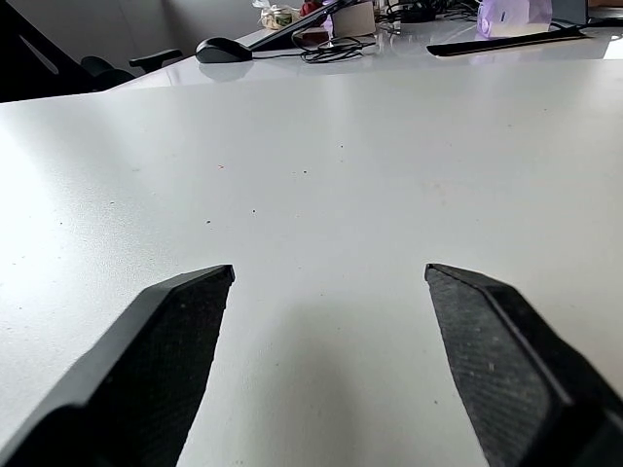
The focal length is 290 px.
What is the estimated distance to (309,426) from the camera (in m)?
0.09

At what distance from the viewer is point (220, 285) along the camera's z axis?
9.2cm

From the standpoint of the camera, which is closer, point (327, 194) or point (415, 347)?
point (415, 347)

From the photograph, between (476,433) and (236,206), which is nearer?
(476,433)

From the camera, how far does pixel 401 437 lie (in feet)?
0.27

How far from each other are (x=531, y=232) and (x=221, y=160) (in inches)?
8.10

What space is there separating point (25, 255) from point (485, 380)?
0.714 ft

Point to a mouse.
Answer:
(223,49)

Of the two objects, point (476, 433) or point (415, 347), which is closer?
point (476, 433)

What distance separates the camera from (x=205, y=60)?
58.5 cm

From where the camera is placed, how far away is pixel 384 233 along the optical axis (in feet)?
0.48

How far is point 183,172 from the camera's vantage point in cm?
21.7

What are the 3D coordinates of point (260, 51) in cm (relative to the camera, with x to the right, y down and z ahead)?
(-12.5, -42.0, 61.5)

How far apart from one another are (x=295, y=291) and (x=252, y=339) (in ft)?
0.09

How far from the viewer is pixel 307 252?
14.2cm

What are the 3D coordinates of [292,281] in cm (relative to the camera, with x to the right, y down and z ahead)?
(-1.2, 1.3, 12.9)

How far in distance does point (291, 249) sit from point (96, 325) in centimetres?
8.6

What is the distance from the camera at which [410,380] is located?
0.09 metres
